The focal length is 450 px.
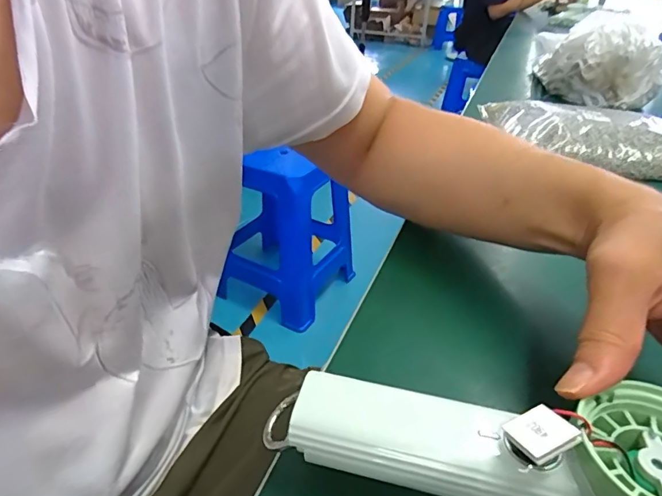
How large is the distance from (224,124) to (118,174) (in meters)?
0.093

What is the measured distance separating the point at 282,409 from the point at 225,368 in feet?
0.749

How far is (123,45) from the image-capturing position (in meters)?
0.210

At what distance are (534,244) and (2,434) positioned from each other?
32.4 cm

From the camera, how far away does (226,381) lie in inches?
16.85

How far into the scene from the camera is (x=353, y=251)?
168.9cm

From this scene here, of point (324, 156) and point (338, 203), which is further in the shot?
point (338, 203)

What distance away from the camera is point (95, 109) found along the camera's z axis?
214 millimetres

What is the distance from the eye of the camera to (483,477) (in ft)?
0.575

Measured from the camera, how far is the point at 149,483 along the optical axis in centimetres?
33.2

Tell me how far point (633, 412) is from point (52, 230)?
28.4cm

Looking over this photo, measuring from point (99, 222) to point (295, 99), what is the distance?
161 mm

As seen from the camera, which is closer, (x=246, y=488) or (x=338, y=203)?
(x=246, y=488)

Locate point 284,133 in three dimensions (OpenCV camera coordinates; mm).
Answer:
(-36, -87, 345)

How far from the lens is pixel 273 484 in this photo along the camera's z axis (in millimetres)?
211

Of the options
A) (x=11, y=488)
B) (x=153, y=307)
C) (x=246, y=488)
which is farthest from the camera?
(x=246, y=488)

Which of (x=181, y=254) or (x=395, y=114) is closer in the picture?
(x=181, y=254)

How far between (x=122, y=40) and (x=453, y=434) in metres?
0.230

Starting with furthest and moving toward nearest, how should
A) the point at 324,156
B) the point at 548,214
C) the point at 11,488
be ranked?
the point at 324,156, the point at 548,214, the point at 11,488

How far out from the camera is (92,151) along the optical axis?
0.219 metres

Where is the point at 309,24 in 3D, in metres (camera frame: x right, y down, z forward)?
(-0.015, -0.151, 0.306)

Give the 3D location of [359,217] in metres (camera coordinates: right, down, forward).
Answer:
(0.109, -0.115, 1.728)

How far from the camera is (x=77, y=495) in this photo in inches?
10.13
